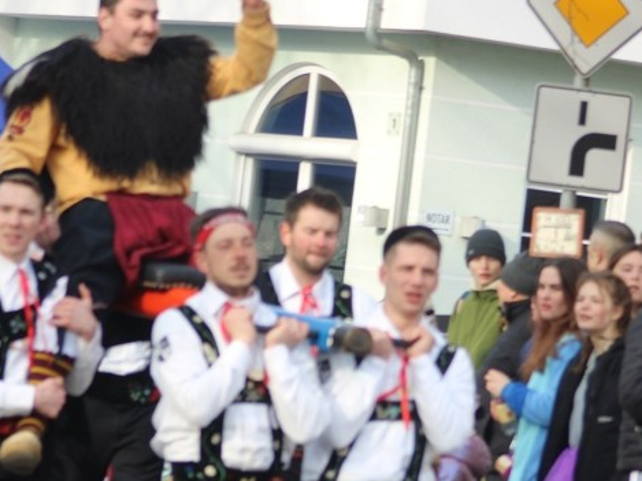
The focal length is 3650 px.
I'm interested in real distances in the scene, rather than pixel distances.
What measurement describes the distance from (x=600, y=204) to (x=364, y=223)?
302 centimetres

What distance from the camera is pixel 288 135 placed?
37.1 m

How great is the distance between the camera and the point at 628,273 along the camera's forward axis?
15.6m

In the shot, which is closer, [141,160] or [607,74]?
[141,160]

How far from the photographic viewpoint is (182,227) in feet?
42.8

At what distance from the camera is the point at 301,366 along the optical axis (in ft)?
36.4

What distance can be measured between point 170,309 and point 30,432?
0.68 m

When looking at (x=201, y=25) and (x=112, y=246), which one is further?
(x=201, y=25)

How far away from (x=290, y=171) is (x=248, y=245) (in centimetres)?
2580

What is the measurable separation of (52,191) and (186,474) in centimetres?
216

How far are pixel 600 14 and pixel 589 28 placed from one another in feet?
0.31

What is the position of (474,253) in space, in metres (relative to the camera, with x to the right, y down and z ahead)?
(0.82, 0.07, 19.57)

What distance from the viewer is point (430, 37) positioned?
34775 millimetres

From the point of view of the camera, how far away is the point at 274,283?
1226 cm

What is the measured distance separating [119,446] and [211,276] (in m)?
2.29

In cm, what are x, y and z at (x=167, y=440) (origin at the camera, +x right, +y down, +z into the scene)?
(-48, 62, 1133)

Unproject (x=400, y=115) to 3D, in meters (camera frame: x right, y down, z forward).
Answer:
(0.77, -1.21, 35.28)

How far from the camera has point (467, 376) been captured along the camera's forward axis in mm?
11652

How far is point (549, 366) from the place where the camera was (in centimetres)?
1595

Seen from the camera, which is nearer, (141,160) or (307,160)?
(141,160)

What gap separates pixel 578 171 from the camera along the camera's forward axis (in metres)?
19.3
